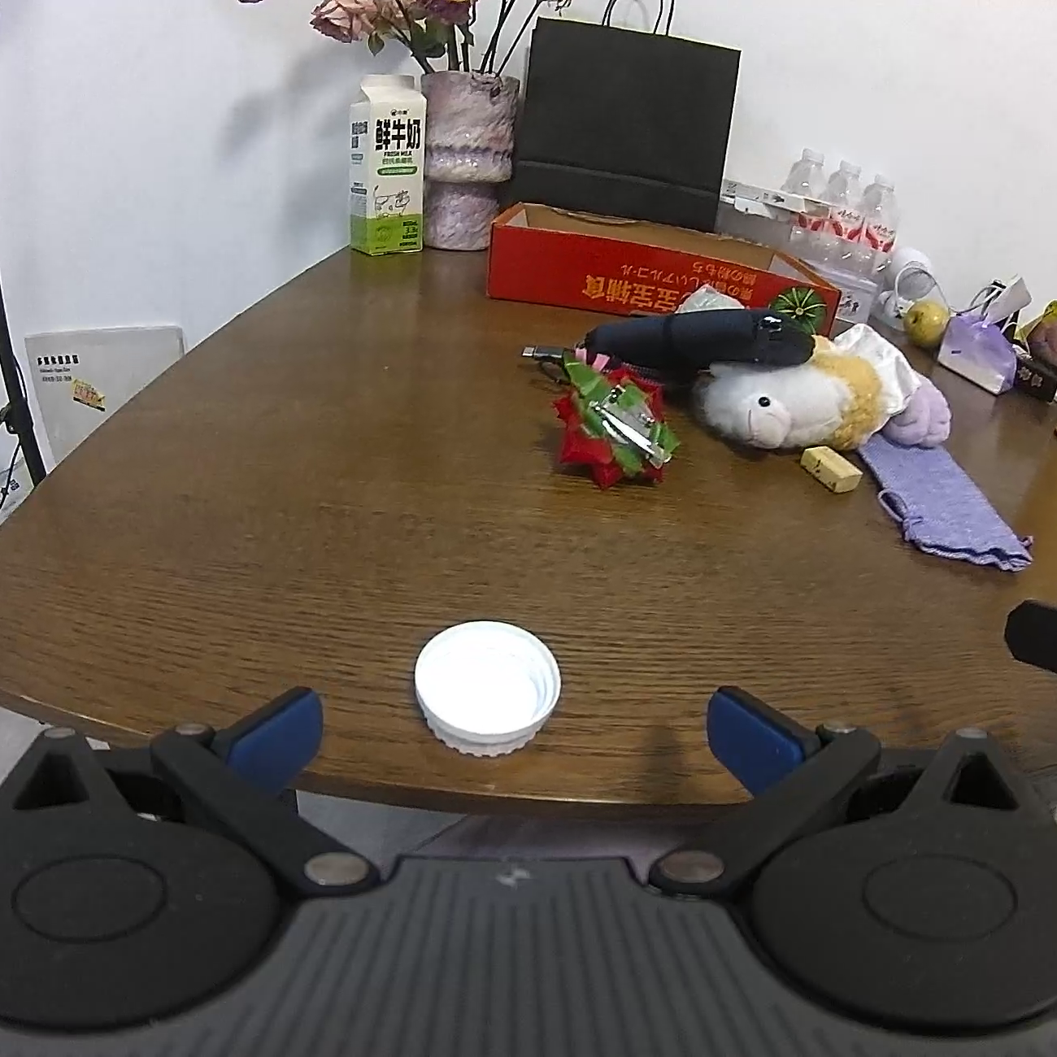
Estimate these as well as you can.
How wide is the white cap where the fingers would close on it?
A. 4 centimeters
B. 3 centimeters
A. 4 centimeters
